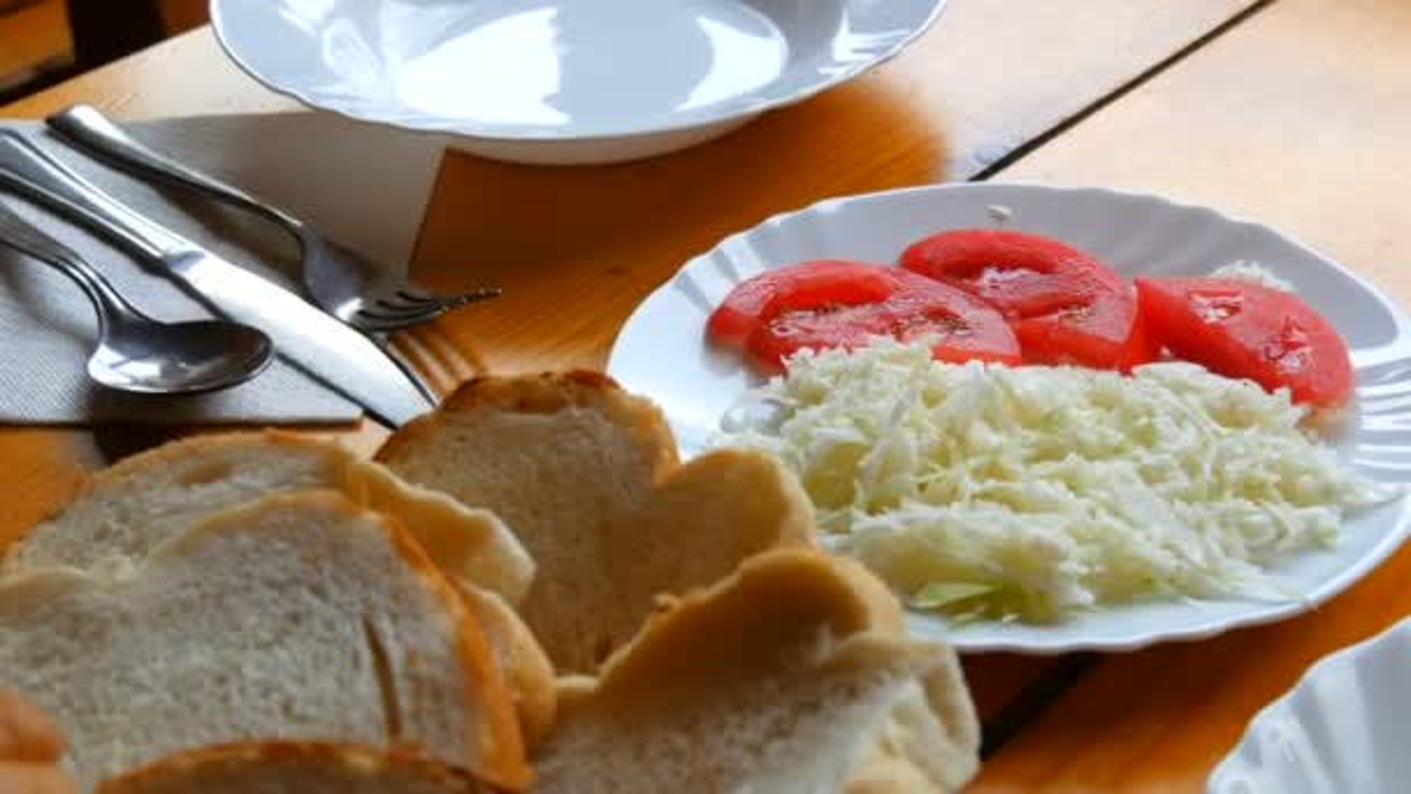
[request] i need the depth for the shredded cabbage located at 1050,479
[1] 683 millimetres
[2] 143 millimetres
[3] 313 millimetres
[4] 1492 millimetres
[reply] [1] 683 millimetres
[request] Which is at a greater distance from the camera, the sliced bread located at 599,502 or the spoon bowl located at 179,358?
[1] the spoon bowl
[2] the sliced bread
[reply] [1] the spoon bowl
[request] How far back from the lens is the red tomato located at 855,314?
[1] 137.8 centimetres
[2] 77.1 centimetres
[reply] [2] 77.1 centimetres
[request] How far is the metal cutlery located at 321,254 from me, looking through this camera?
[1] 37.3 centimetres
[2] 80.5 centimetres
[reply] [2] 80.5 centimetres
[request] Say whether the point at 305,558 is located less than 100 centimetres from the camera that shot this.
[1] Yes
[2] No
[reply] [1] Yes
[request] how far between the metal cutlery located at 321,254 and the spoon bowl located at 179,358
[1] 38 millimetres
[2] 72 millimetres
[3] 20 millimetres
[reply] [2] 72 millimetres
